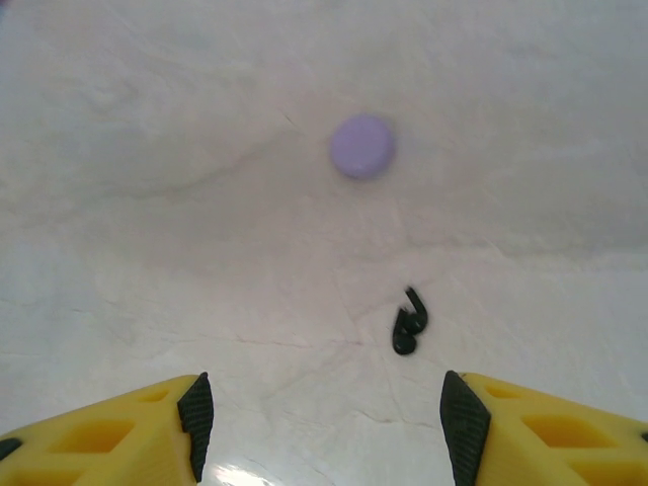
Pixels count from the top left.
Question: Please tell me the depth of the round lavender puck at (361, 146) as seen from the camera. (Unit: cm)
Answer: about 30.1 centimetres

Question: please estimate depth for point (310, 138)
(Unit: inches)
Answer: about 13.3 inches

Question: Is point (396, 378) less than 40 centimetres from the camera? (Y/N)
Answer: Y

